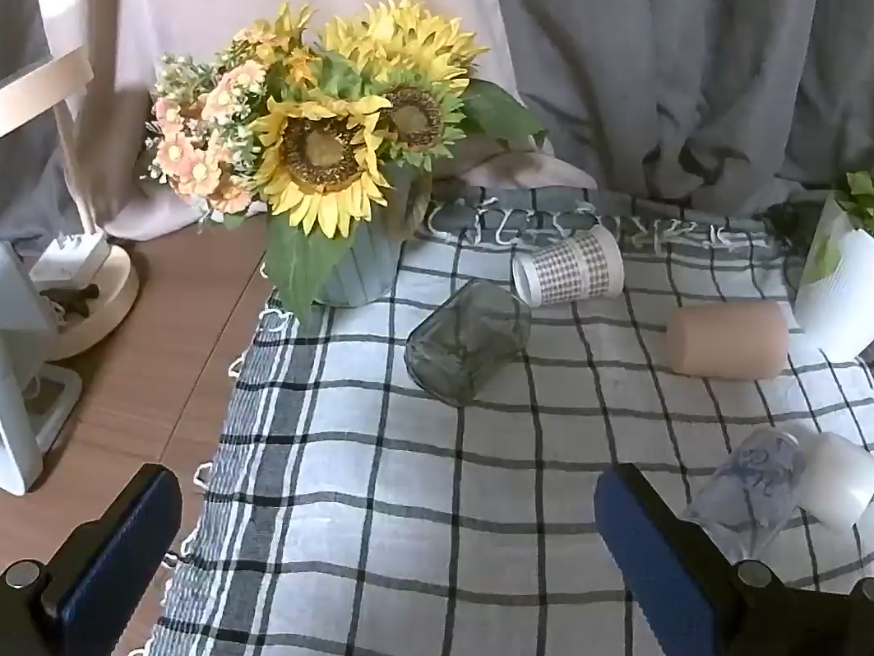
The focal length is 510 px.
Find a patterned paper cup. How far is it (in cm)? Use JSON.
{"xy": [570, 265], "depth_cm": 43.7}
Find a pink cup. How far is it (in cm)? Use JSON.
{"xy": [726, 339], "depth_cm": 36.0}
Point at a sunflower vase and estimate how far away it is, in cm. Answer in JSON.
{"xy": [348, 159], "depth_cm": 30.6}
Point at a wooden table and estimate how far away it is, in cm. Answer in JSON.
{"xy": [146, 389], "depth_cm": 43.2}
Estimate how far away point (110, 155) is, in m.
0.574
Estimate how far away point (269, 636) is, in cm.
27.2
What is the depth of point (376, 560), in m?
0.310
